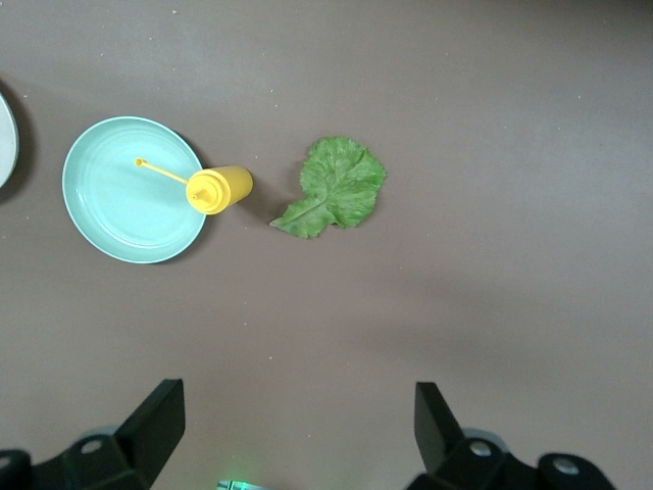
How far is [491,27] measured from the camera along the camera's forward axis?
1.655 ft

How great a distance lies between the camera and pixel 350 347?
608 mm

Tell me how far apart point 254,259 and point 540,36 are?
486 mm

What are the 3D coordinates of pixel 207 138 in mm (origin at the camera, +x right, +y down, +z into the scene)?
(-166, -148, 539)

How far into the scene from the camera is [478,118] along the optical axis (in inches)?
20.88

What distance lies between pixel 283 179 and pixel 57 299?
39.3cm

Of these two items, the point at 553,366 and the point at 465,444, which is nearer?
the point at 465,444

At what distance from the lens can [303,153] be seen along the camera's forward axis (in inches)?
21.39

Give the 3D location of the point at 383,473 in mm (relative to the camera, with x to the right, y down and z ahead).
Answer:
(91, 381, 660)

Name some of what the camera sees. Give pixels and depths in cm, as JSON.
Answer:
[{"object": "lettuce", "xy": [335, 188], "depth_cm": 54.4}]

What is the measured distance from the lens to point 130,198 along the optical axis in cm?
55.2

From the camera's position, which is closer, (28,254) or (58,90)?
(58,90)

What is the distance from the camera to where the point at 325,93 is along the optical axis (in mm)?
524

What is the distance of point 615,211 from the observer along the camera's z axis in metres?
0.557

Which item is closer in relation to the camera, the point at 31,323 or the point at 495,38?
the point at 495,38

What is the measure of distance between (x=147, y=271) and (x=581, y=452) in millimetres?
755

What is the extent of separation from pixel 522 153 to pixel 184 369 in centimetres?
59.5

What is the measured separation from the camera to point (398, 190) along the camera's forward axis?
55.4 centimetres
